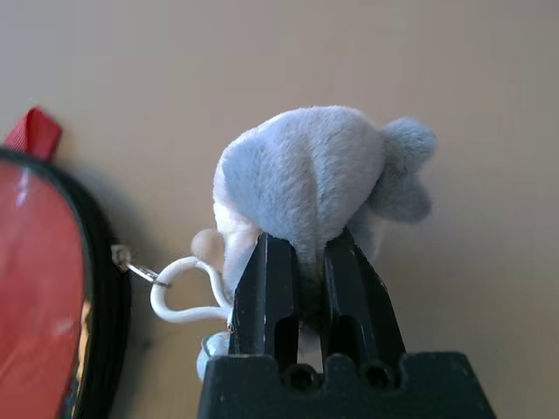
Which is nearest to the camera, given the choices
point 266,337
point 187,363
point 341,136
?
point 266,337

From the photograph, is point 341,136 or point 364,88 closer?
point 341,136

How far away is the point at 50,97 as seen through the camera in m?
0.19

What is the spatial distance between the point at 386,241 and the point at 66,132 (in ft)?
0.57

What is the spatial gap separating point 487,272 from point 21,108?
253mm

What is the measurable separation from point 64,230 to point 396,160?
0.490 ft

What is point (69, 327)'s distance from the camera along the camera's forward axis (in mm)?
147

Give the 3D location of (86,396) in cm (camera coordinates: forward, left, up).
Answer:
(13.4, 7.5, -7.5)

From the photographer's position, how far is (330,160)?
105 mm

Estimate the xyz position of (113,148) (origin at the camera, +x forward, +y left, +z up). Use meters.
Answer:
(0.179, 0.084, 0.031)

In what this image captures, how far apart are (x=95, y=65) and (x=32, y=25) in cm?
5.2

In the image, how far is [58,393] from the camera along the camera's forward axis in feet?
0.46

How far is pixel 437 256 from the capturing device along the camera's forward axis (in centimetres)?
15.7

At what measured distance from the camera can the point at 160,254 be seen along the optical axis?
16.1 cm

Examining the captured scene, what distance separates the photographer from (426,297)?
152 mm

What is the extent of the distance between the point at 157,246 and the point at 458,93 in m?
0.17

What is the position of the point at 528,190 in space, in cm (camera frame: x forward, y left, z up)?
(16.4, -12.2, 0.8)

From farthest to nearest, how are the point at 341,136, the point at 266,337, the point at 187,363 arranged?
1. the point at 187,363
2. the point at 341,136
3. the point at 266,337

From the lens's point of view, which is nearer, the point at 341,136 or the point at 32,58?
the point at 341,136

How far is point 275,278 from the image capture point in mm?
90

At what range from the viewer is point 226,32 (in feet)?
0.65

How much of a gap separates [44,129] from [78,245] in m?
0.07

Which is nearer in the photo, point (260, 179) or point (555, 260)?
point (260, 179)
